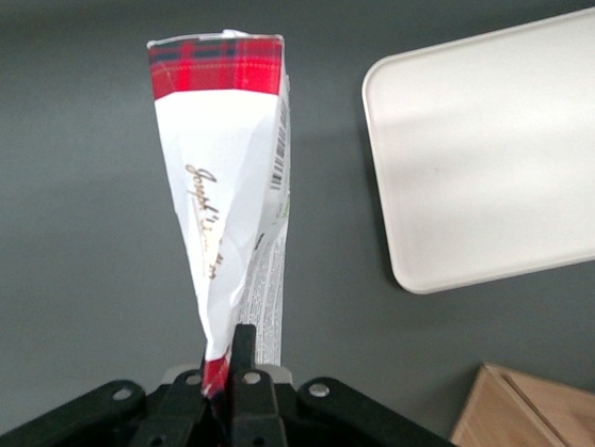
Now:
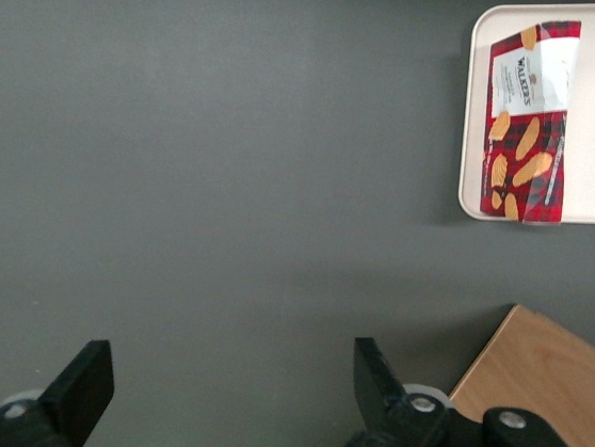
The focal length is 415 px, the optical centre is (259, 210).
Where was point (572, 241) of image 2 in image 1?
[527, 287]
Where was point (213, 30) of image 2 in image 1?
[70, 158]
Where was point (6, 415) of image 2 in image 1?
on the gripper
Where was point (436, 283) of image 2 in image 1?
[393, 363]
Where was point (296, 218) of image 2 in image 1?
hidden
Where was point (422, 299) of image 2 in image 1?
[383, 382]
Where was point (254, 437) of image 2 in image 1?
out of view
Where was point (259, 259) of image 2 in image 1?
hidden
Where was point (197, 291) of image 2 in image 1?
hidden
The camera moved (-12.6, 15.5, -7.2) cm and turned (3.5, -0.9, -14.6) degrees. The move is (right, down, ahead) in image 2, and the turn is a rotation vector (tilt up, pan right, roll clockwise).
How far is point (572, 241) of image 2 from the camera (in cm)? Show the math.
Same point in image 1: (527, 287)
Lens distortion: small
Corrected for the turn = (527, 287) rotated by (-3.5, 0.9, 14.6) degrees = (509, 382)
Disparity in y = 382 - 241 = 141 px
Pixels from centre = 382 - 210 = 172 px
Depth = (focal length * move down - pixels from centre * move ahead) / disparity = (415 * 15.5 - 172 * (-7.2)) / 141 = (6432.5 - (-1238.4)) / 141 = 7670.9 / 141 = 54.4 cm
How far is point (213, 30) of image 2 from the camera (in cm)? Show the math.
Same point in image 1: (70, 158)
Lens distortion: small
Corrected for the turn = (70, 158) rotated by (-3.5, 0.9, 14.6) degrees = (95, 139)
Disparity in x = 95 - 213 = -118 px
Pixels from centre = 95 - 259 = -164 px
Depth = (focal length * move right - pixels from centre * move ahead) / disparity = (415 * (-12.6) - (-164) * (-7.2)) / (-118) = (-5229 - 1180.8) / (-118) = -6409.8 / (-118) = 54.3 cm
